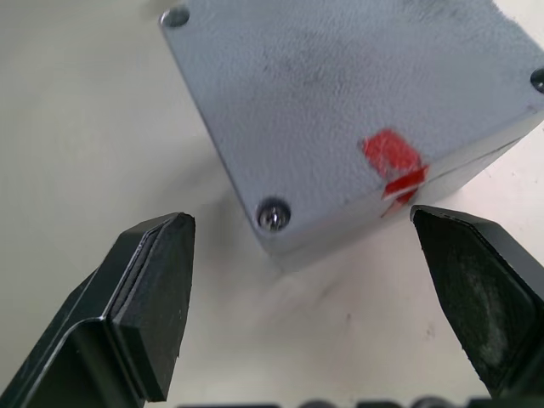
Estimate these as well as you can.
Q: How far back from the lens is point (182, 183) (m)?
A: 0.137
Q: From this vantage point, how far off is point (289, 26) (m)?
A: 0.091
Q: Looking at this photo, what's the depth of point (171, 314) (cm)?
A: 7.5
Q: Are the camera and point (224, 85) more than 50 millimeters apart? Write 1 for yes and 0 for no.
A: 1
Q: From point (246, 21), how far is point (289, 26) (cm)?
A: 1.2
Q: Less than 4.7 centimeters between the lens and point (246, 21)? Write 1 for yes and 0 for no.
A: 0
